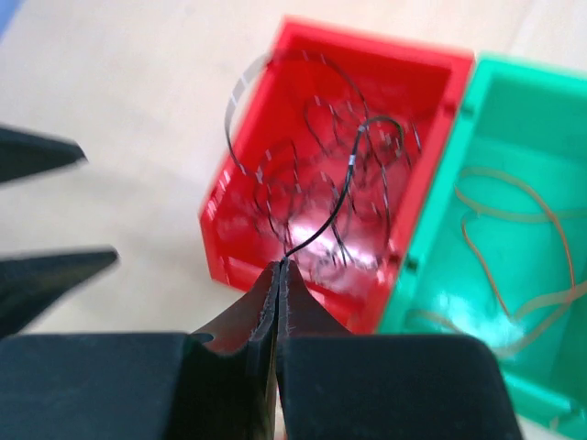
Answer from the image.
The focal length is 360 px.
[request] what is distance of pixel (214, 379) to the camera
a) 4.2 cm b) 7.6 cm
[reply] a)
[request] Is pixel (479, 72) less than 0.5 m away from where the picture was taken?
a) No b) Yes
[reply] b)
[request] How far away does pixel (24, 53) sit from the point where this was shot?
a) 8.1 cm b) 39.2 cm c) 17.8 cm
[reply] b)
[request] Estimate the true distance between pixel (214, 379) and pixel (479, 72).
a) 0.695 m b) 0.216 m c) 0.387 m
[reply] b)
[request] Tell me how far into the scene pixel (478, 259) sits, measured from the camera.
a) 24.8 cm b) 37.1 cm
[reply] a)
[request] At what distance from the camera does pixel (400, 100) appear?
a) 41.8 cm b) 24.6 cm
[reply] b)
